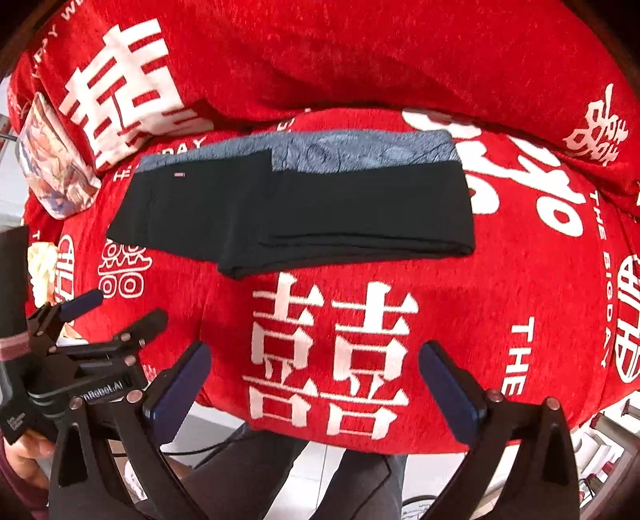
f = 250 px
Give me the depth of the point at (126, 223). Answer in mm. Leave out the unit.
348
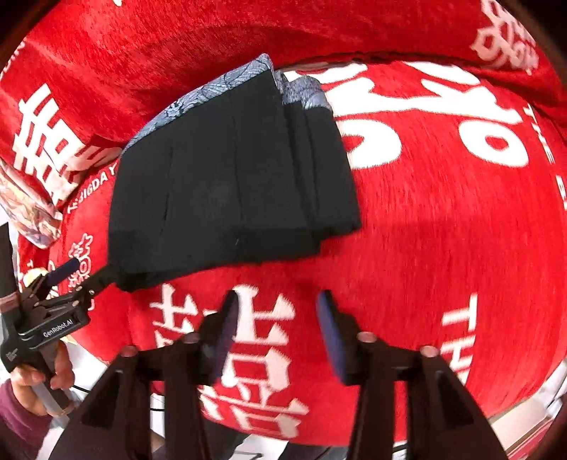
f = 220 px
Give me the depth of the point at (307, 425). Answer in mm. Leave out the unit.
177
